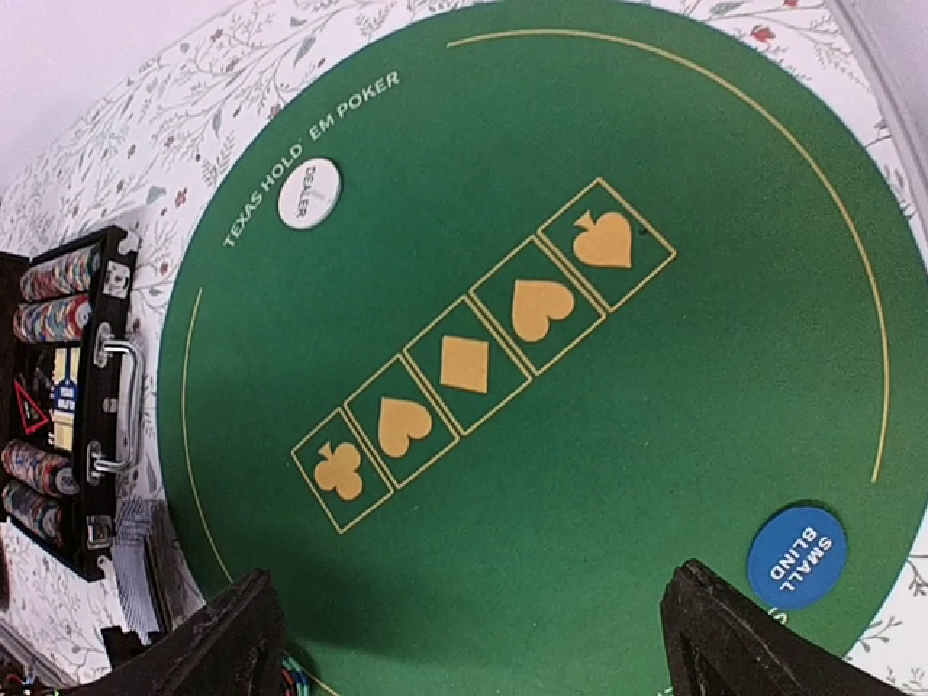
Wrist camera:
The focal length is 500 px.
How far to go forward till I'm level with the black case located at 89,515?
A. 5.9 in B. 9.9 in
A. 5.9 in
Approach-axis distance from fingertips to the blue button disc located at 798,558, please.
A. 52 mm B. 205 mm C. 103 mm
A. 52 mm
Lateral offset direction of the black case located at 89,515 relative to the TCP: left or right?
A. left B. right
A. left
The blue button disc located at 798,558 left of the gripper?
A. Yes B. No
B. No
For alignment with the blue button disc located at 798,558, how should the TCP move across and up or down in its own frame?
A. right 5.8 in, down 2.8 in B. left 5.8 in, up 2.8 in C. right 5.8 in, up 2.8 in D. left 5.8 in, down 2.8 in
A. right 5.8 in, down 2.8 in
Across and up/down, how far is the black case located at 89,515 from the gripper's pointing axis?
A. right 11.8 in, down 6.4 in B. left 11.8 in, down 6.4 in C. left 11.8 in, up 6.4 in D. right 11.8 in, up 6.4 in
B. left 11.8 in, down 6.4 in
